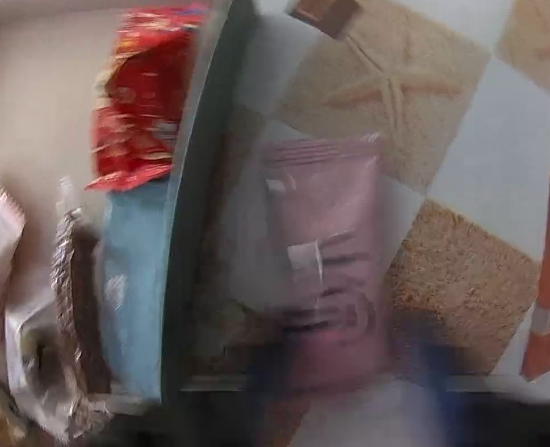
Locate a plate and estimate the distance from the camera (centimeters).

Not in frame

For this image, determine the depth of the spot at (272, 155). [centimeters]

11.9

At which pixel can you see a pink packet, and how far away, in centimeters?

(323, 201), 11.6 cm

